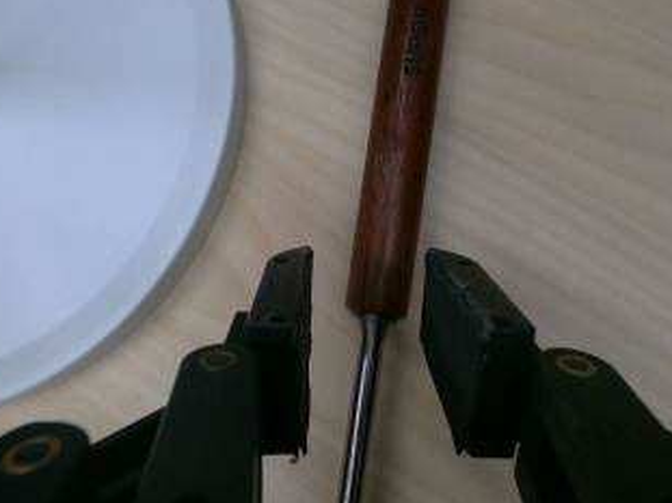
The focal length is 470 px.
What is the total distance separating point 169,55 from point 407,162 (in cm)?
8.3

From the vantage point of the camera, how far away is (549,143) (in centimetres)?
14.5

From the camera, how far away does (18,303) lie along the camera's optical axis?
0.14 metres

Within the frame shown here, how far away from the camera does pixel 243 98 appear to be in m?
0.15

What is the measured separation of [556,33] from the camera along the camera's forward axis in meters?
0.15

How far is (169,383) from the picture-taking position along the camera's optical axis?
5.73 inches

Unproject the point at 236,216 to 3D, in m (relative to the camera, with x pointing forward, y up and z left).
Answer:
(0.150, 0.011, 0.032)

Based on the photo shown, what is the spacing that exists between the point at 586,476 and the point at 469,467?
0.312 feet

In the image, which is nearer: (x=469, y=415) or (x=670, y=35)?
(x=469, y=415)

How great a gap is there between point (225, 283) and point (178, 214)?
0.085 feet

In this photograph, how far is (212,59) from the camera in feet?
0.47

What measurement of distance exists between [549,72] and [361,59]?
58 mm

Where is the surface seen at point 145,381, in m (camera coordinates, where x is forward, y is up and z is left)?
(0.146, -0.041, 0.060)

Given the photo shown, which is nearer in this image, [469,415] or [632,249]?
[469,415]

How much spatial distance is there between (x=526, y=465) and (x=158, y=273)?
0.11 m

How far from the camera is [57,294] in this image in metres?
0.14

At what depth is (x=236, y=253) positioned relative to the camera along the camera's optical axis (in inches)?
5.85

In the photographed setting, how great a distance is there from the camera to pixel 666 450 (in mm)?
53

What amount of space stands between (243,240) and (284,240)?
1.3 centimetres

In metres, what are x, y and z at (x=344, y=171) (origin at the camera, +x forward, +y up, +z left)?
(0.149, 0.025, -0.003)
